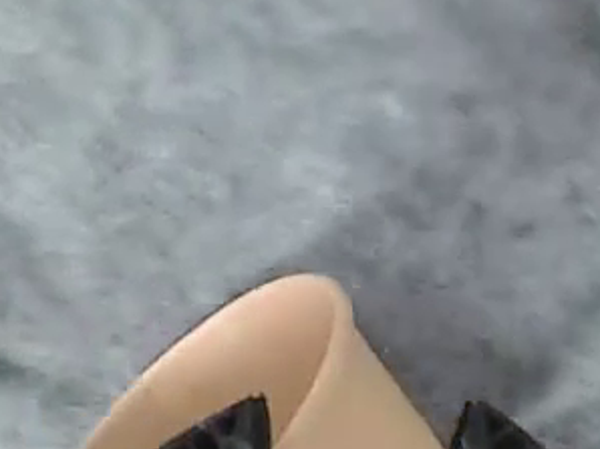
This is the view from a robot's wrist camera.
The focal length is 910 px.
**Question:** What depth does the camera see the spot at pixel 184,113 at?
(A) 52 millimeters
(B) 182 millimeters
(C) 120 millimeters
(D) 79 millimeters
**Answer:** B

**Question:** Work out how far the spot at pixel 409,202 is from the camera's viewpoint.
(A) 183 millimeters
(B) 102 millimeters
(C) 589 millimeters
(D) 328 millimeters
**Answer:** A

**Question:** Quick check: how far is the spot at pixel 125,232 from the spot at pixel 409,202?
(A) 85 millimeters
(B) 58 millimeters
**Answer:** B

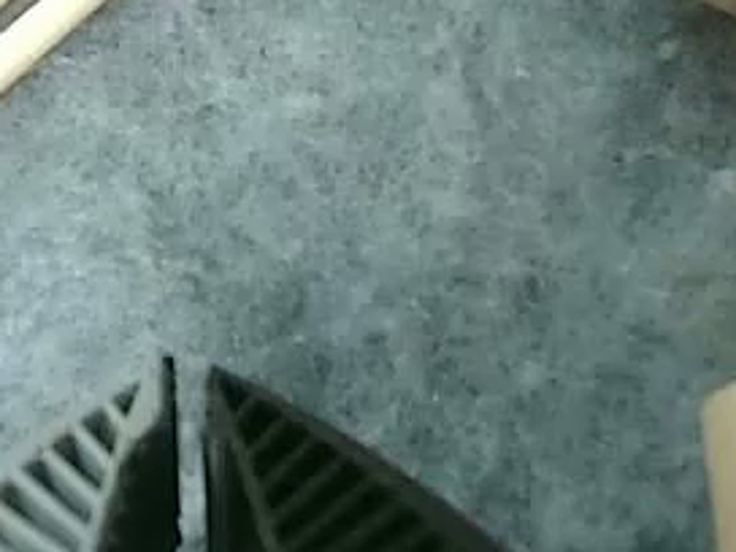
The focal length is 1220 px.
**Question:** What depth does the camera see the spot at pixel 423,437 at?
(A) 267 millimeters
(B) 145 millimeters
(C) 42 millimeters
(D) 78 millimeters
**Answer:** B

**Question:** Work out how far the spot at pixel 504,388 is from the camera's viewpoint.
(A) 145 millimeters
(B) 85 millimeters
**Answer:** A

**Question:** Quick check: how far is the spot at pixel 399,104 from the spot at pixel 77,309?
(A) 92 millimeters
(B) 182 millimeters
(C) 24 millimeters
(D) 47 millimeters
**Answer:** D

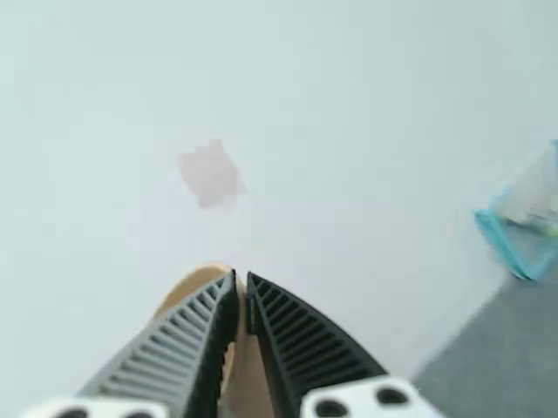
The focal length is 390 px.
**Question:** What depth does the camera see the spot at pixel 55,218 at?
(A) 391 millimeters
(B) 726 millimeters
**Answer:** A

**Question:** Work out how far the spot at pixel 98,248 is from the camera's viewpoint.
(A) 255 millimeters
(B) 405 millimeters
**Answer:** B

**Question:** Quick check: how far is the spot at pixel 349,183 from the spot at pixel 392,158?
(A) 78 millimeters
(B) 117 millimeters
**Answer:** A

